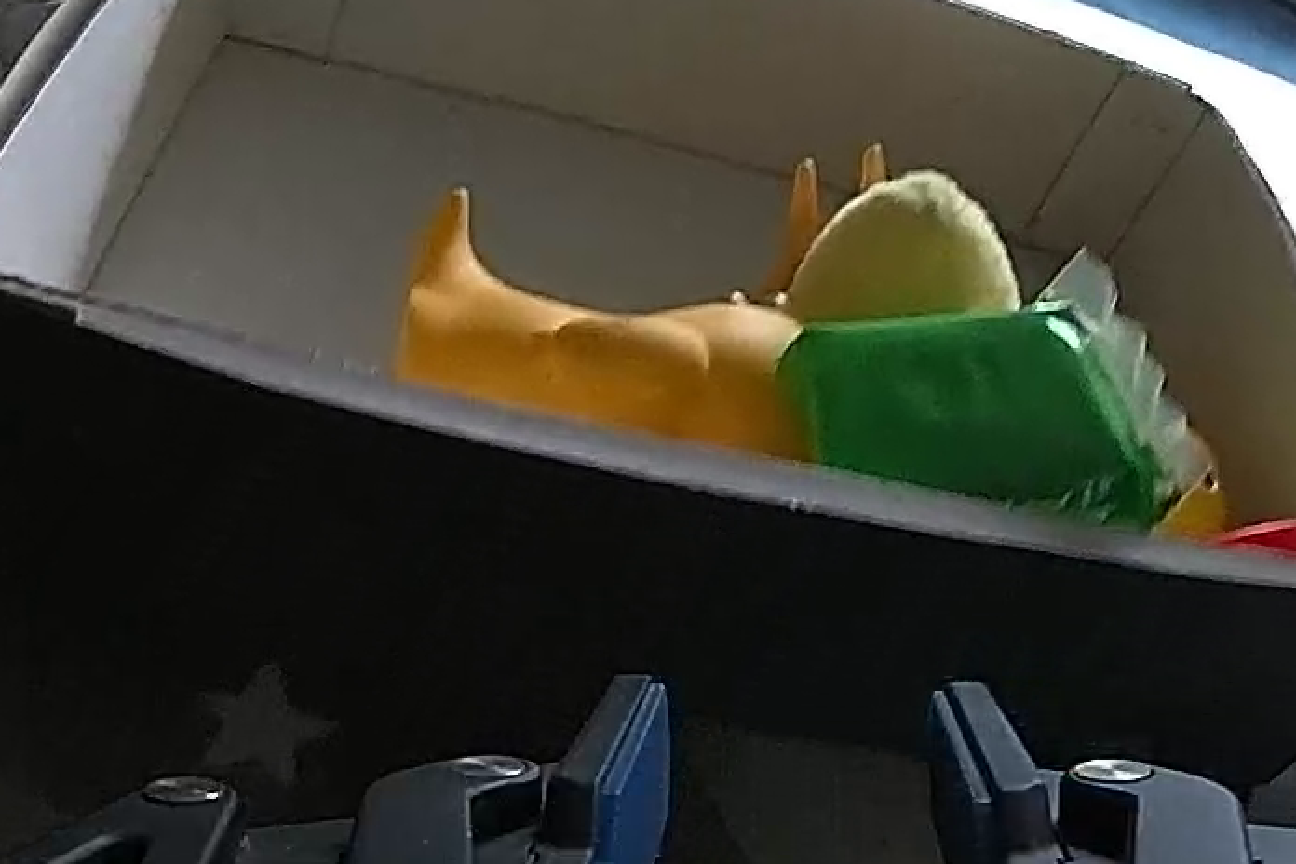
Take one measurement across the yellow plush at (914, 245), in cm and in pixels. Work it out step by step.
True size ≈ 4.2 cm
Endpoints: (805, 253), (1002, 239)
Apparent size = √((1002 − 805)² + (253 − 239)²) = 197 px
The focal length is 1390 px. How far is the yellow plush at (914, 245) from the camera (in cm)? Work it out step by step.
Depth = focal length × true size ÷ apparent size = 1390 × 4.2 ÷ 197 = 29.6 cm
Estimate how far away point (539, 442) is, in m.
0.20
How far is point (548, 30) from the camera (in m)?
0.36
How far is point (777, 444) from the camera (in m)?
0.25
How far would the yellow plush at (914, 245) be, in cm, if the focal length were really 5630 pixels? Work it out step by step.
Depth = focal length × true size ÷ apparent size = 5630 × 4.2 ÷ 197 = 120.0 cm
